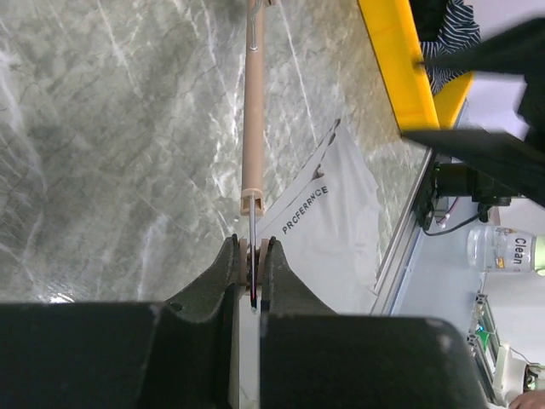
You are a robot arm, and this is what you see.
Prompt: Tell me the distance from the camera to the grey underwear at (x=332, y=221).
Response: About 0.40 meters

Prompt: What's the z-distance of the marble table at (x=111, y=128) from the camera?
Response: About 0.22 meters

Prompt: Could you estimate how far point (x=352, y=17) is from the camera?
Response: About 0.43 meters

